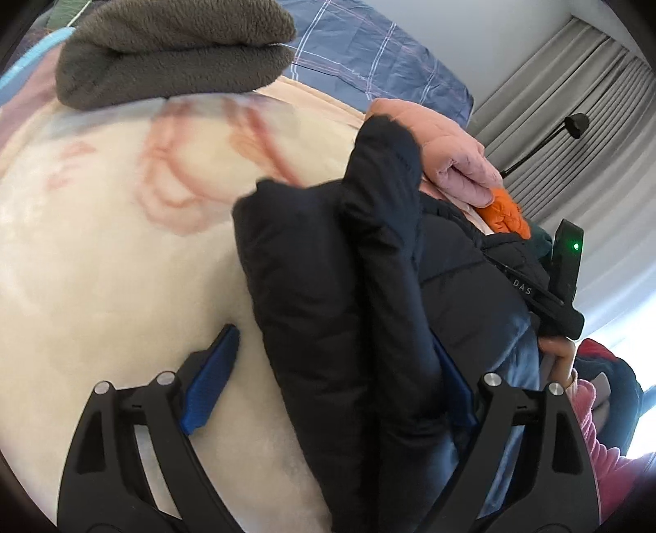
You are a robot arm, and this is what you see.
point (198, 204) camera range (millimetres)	123
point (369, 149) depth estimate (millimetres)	87
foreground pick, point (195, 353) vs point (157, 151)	point (195, 353)
